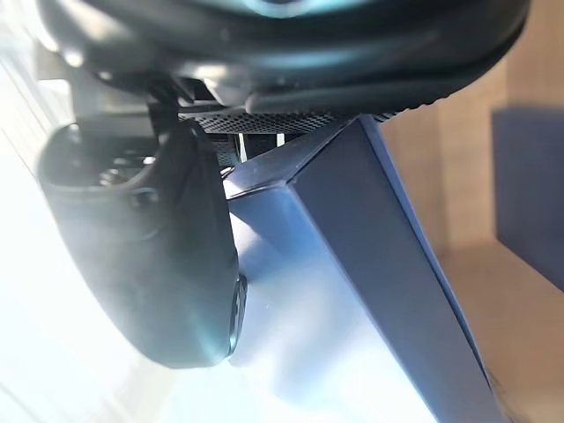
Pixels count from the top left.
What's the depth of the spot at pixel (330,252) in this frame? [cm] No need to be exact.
7

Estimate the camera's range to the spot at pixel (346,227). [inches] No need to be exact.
3

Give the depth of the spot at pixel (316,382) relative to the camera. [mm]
111

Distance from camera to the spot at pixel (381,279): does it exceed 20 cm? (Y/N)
N.

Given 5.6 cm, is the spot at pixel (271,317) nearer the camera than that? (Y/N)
N.

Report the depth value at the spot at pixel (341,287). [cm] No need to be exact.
7

